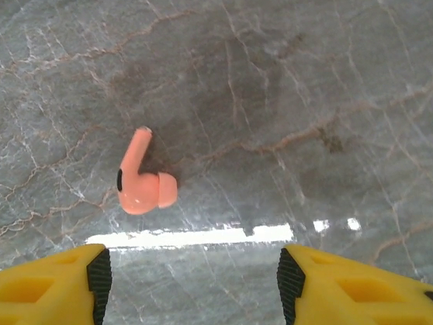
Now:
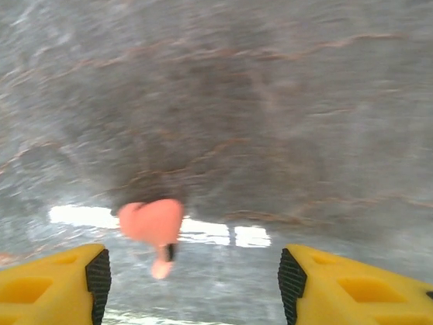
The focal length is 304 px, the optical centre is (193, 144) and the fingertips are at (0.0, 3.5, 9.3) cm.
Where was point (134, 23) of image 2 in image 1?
out of view
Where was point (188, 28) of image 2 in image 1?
[33, 46]
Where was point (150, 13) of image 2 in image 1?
[3, 42]
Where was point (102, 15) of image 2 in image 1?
out of view
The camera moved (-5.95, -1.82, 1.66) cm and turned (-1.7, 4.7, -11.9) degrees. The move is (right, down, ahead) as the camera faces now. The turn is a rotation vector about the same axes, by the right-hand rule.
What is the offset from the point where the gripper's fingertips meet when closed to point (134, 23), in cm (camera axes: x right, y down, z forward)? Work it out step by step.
Match in image 1: out of view, so can't triangulate
Estimated depth ≈ 9.3 cm
Right of the camera = (x - centre x) * depth / focal length = (134 - 193) * 9.3 / 304 = -1.8 cm
Down from the camera = (y - centre y) * depth / focal length = (23 - 144) * 9.3 / 304 = -3.7 cm
Offset = (right, down, depth) - fingertips = (-1.8, -3.7, 9.3) - (0.0, 3.5, 9.3) = (-1.8, -7.2, 0.0) cm
Between the fingers? no
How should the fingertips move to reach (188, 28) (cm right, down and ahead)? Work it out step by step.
Match in image 1: (33, 46)
Lens distortion: small
Without the rotation = (33, 46) rotated by (1.7, -4.7, 11.9) degrees = (24, -4)
Disparity in x = 24 - 188 = -164 px
Pixels from centre = 24 - 193 = -169 px
Depth = (focal length * move right - pixels from centre * move ahead) / disparity = (304 * (-5.95) - (-169) * 1.66) / (-164) = (-1808.8 - (-280.54)) / (-164) = -1528.26 / (-164) = 9.3 cm
Right of the camera = (x - centre x) * depth / focal length = (188 - 193) * 9.3 / 304 = -0.2 cm
Down from the camera = (y - centre y) * depth / focal length = (28 - 144) * 9.3 / 304 = -3.5 cm
Offset = (right, down, depth) - fingertips = (-0.2, -3.5, 9.3) - (0.0, 3.5, 9.3) = (-0.2, -7.0, 0.0) cm
Between the fingers? no
